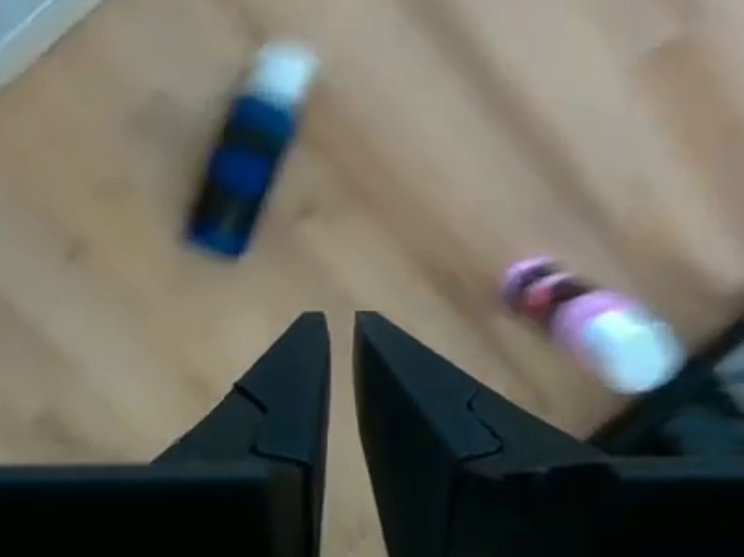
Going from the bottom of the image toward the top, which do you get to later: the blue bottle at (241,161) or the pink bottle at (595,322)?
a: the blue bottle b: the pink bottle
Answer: a: the blue bottle
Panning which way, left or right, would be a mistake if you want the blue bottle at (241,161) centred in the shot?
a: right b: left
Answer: a: right
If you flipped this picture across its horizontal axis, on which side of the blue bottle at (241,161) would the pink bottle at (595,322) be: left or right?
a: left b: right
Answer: b: right
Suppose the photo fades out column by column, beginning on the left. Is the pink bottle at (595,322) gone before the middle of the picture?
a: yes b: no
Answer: b: no
